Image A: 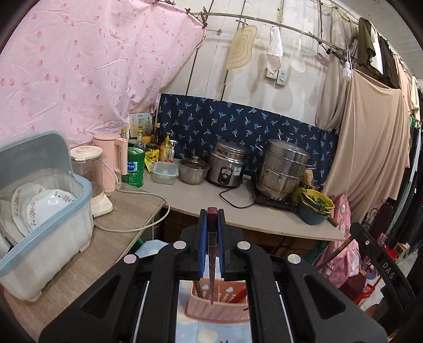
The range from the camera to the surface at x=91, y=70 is 16.4 in.
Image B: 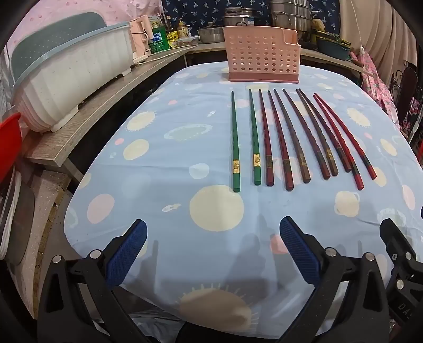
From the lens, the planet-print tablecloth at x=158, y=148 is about 9.0 in away.
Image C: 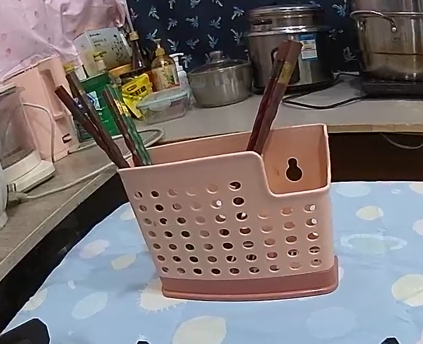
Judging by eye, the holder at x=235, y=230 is 12.2 in from the camera.
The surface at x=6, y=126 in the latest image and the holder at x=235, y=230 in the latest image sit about 24.6 in from each other.
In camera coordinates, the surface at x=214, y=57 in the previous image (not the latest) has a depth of 28.1 in.
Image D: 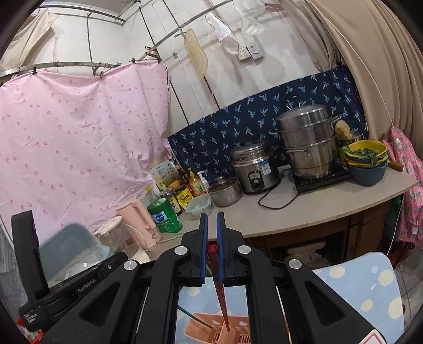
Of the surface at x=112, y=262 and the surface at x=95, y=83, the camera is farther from the surface at x=95, y=83.
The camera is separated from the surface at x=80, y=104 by 24.1 in.
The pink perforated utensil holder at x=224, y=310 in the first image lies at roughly 10.0 in from the camera.
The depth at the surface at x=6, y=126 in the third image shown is 27.4 in.
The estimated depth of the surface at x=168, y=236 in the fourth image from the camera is 30.1 in.
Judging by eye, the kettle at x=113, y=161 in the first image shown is 23.1 in from the camera.
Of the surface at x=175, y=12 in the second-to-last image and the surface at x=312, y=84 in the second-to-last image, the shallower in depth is the surface at x=312, y=84 in the second-to-last image.
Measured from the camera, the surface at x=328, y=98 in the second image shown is 10.5 in away.
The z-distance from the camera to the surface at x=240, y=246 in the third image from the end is 5.1 in.
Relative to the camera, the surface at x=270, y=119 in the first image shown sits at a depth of 42.3 in.
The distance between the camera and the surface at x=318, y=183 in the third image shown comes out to 13.1 in.
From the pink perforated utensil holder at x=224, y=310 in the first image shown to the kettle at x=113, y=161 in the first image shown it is 25.4 in.
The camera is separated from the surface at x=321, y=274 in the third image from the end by 2.1 in.
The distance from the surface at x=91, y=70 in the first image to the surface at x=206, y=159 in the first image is 39.3 in.
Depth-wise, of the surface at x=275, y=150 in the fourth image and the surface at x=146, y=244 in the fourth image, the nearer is the surface at x=146, y=244 in the fourth image.
